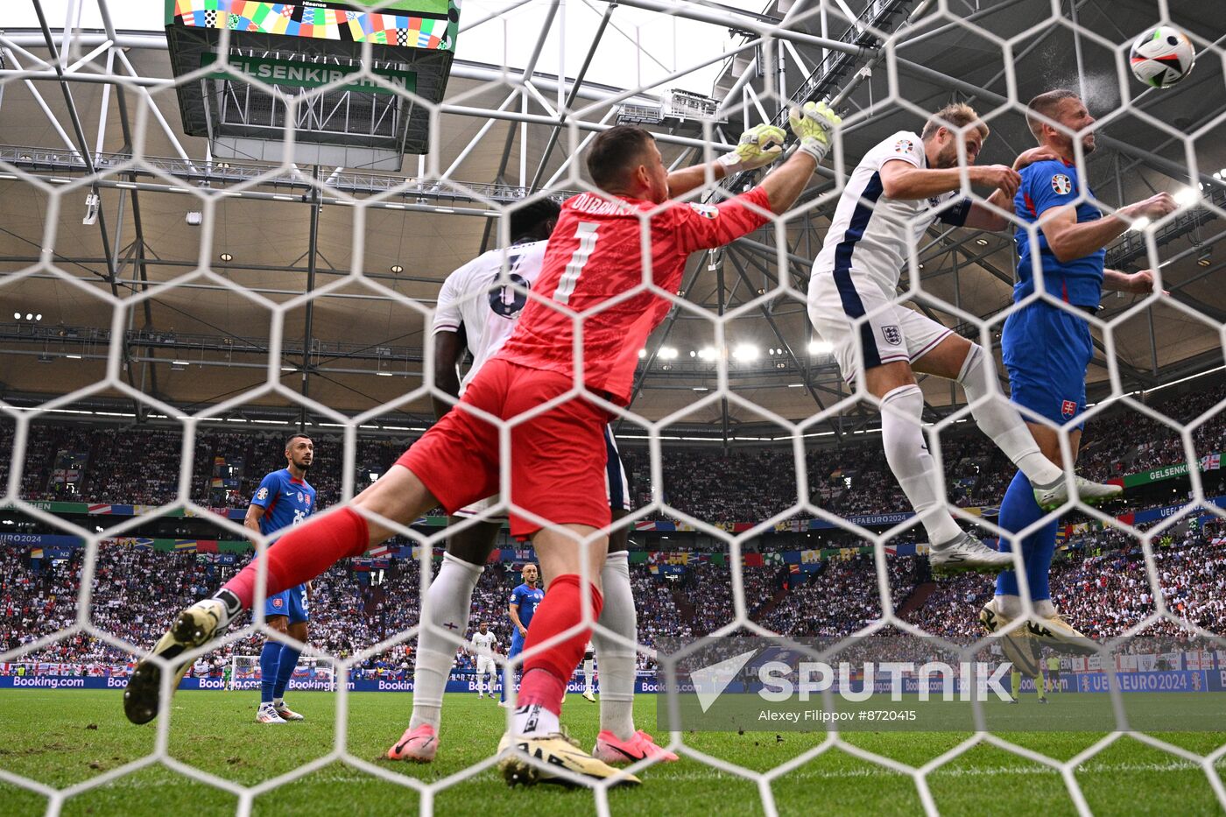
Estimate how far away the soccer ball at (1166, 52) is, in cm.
338.5
